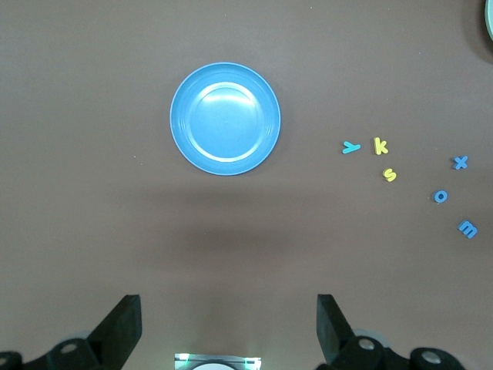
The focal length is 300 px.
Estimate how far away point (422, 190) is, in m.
0.596
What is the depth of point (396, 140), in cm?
57.3
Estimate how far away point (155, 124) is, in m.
0.556
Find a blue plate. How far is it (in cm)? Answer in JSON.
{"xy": [225, 113], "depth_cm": 54.7}
